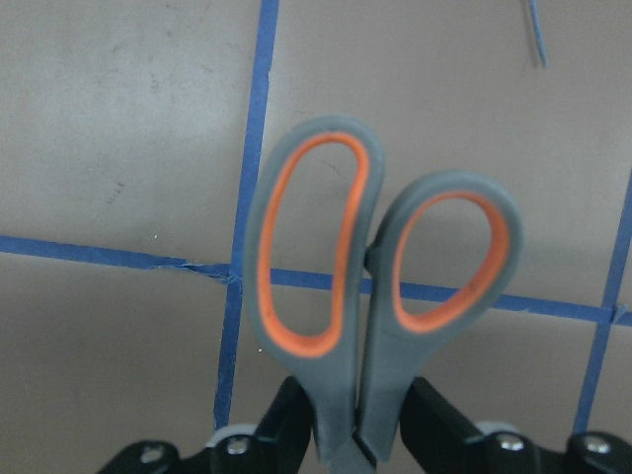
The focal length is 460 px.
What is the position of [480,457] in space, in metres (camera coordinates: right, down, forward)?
(0.037, 0.050, 0.104)

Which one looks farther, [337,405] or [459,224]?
[459,224]

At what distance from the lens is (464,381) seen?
0.978 feet

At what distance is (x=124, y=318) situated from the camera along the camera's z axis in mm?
280

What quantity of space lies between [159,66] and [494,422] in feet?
1.00

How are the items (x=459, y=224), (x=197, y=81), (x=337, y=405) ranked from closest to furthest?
1. (x=337, y=405)
2. (x=197, y=81)
3. (x=459, y=224)

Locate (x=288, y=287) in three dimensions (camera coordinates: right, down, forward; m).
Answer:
(-0.018, 0.030, 0.283)

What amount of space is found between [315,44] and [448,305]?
0.18m

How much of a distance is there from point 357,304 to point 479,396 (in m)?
0.20

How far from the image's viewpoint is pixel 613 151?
0.28 meters

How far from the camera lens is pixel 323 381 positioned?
0.14 metres

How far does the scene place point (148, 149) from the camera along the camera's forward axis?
0.874 feet

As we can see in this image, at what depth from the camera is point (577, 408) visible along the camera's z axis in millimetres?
306

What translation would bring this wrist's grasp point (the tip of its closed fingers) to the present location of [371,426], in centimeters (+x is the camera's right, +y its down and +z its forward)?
(0.4, 0.1, -1.7)

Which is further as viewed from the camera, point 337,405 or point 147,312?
point 147,312

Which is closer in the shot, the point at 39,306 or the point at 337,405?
the point at 337,405

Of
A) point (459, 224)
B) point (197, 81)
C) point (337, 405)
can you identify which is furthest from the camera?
point (459, 224)

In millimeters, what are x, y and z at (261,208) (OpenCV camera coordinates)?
(-34, -18, 268)

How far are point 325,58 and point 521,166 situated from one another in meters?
0.14

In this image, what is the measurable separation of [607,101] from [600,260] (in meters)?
0.10

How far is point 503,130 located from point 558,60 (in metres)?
0.05

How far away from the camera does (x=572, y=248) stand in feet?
0.95

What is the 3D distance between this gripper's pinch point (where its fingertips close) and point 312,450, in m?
0.16

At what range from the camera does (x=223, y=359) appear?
0.29 m

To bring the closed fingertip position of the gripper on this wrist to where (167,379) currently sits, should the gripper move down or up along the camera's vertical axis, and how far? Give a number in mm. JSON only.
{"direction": "down", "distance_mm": 31}

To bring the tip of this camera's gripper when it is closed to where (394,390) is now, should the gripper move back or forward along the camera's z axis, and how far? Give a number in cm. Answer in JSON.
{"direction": "back", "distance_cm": 2.0}

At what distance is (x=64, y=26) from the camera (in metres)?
0.25
